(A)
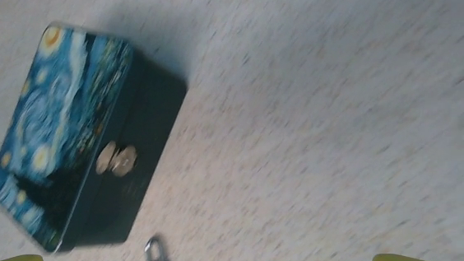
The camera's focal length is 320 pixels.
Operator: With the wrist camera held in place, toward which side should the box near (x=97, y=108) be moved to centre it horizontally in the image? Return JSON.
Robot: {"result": "right"}
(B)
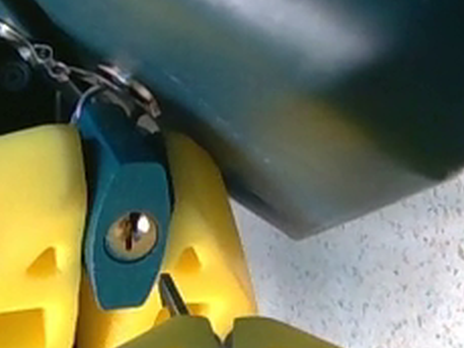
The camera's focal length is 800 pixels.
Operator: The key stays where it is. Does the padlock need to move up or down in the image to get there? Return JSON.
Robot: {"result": "down"}
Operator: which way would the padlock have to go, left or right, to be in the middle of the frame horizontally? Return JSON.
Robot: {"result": "right"}
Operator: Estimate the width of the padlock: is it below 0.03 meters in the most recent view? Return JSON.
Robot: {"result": true}
